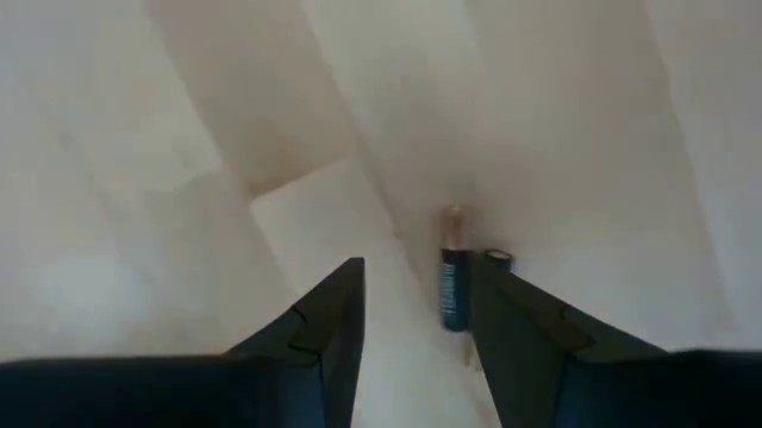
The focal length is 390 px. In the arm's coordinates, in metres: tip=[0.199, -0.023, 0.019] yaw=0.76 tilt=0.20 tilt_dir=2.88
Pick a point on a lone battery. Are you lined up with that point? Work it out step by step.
Lone battery: pixel (453, 283)
Going straight down, the gripper lands at: (418, 242)
Offset right in the picture: about 0.012 m
Offset up in the picture: about -0.013 m
Picture right, in the arm's axes = (cos(yaw), sin(yaw)) = (cos(0.76), sin(0.76)) = (0.725, 0.689)
Picture up, in the arm's axes = (-sin(yaw), cos(yaw)) = (-0.689, 0.725)
Move = offset right * picture right + offset up * picture up = 0.012 * (0.725, 0.689) + (-0.013) * (-0.689, 0.725) = (0.018, -0.001) m
Goal = tip + move = (0.199, -0.023) + (0.018, -0.001) = (0.217, -0.024) m
Length of the move = sqrt(0.018^2 + (-0.001)^2) = 0.018 m
Lined up (within 0.02 m)? 0.018 < 0.02, so yes
